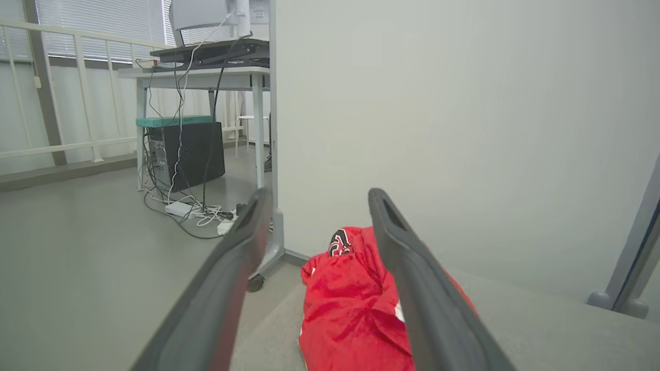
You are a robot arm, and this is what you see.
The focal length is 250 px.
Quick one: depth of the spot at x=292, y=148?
88.9 cm or so.
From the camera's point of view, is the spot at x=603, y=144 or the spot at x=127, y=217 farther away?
The spot at x=127, y=217 is the farther one.
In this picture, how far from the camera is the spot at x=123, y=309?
About 88.2 cm from the camera.
